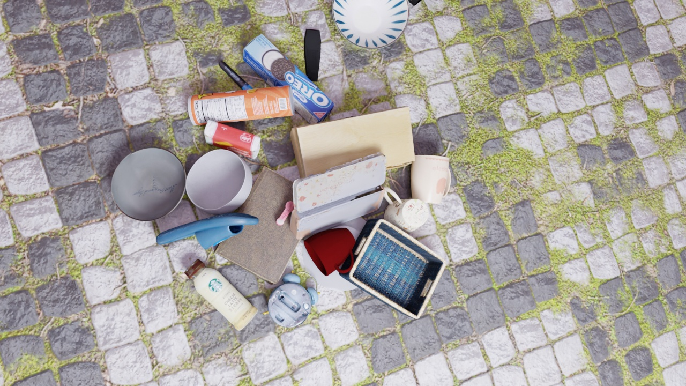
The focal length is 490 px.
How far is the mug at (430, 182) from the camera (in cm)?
111.0
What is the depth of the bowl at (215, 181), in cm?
100.7
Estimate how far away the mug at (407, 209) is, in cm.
107.0
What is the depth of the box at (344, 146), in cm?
105.8
